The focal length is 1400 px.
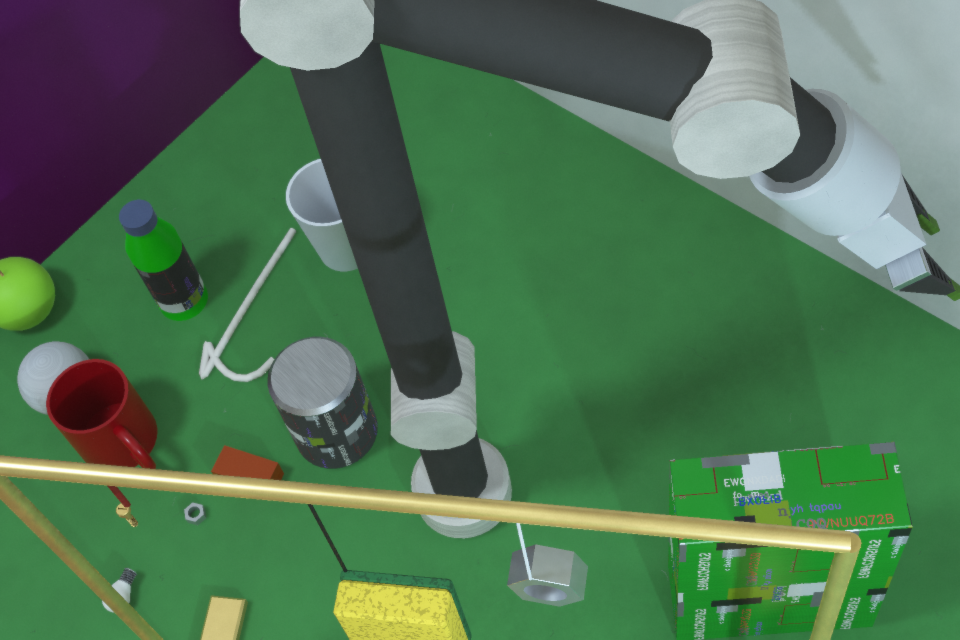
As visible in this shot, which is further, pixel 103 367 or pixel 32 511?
pixel 103 367

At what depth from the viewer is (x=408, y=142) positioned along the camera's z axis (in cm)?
139.7

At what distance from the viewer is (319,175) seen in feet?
4.236

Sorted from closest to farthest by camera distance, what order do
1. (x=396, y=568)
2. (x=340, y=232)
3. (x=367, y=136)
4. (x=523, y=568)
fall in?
(x=367, y=136) < (x=523, y=568) < (x=396, y=568) < (x=340, y=232)

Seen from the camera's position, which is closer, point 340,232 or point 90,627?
point 90,627

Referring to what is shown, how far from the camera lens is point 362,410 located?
1175mm

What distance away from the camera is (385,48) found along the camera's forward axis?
57.63 inches

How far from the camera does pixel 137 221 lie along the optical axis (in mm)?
1205

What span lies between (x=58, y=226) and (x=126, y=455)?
45.9 centimetres

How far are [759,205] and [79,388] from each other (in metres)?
0.634

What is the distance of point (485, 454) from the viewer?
117.3 centimetres

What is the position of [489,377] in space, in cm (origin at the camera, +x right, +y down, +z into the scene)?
(0.8, 5.1, 125.0)

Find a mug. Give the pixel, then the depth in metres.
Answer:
(93, 405), 1.262 metres

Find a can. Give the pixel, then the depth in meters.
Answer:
[323,402], 1.130 meters

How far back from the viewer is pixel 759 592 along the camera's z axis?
1.021m

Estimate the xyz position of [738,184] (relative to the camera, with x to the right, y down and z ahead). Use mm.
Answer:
(237, -124, 1288)

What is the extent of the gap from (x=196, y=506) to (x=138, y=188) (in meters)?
0.366

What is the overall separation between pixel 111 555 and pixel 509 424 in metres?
0.360

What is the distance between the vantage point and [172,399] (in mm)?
1275
